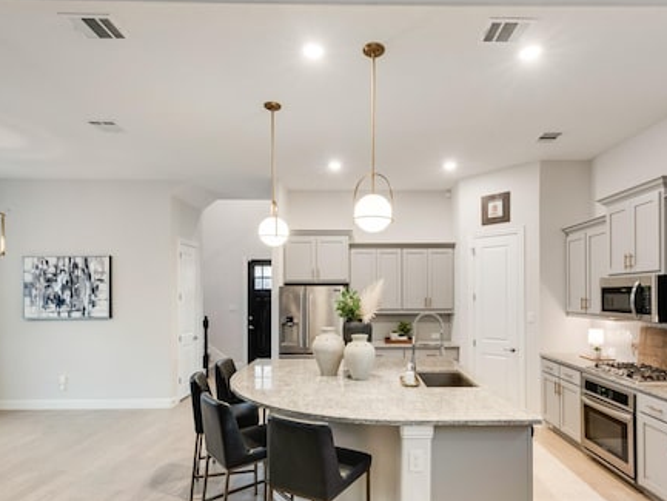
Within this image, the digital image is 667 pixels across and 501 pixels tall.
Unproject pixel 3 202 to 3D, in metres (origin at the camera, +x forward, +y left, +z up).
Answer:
(6.33, 4.09, 0.58)

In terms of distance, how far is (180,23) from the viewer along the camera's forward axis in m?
2.69

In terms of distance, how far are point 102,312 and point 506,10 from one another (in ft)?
18.6

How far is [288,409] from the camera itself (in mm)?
2568

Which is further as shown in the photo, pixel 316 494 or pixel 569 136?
pixel 569 136

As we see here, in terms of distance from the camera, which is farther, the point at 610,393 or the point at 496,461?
the point at 610,393

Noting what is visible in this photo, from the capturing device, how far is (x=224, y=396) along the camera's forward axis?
375 centimetres

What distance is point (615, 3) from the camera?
94.2 inches

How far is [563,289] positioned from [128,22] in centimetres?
461

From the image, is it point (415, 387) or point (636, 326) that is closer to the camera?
point (415, 387)

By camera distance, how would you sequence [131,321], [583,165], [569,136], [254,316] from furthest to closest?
[254,316] > [131,321] > [583,165] > [569,136]

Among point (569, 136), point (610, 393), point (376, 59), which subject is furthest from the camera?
point (569, 136)

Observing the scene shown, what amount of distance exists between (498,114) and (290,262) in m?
3.41

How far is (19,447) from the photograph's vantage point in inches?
187

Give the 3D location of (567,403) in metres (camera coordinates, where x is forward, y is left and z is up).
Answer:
(4.34, -2.21, -1.44)

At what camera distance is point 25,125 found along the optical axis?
4373 millimetres

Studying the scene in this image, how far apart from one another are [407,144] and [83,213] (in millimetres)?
4221

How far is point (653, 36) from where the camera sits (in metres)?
2.66

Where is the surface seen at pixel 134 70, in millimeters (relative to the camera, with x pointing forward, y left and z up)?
(3253, 1272, 1157)

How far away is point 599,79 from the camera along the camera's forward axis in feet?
10.5

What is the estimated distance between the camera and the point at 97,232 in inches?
249

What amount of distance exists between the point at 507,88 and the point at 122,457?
176 inches

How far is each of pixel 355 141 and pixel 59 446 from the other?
4088 mm
